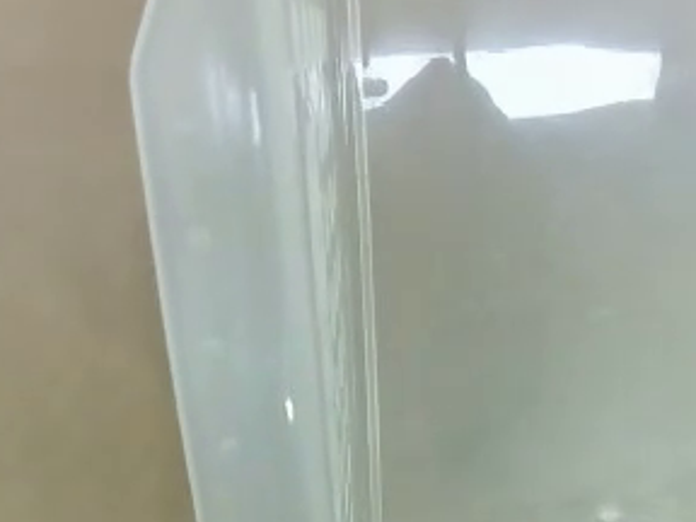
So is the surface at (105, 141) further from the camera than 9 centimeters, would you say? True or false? true
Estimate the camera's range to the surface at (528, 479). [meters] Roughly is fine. The z-distance from the camera to the surface at (528, 479) is 0.19 meters.
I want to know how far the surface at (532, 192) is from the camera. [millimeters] The camera is separated from the surface at (532, 192) by 175 millimeters.
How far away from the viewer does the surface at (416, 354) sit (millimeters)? The surface at (416, 354) sits 186 millimeters from the camera.
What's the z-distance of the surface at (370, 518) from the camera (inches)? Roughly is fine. From the viewpoint of this photo, the surface at (370, 518) is 8 inches away.
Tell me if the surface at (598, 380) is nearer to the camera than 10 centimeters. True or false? false
